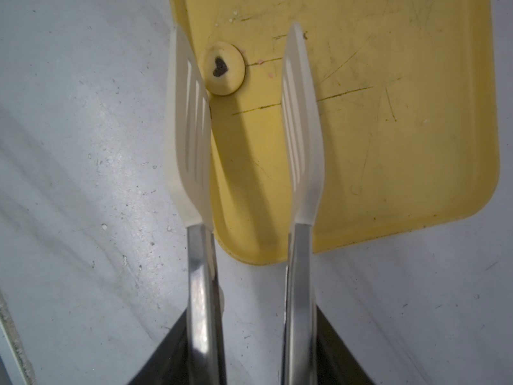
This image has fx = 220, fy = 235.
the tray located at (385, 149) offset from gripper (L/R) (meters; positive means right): +0.101
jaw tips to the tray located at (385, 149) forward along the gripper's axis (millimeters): 99
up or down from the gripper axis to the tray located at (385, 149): up
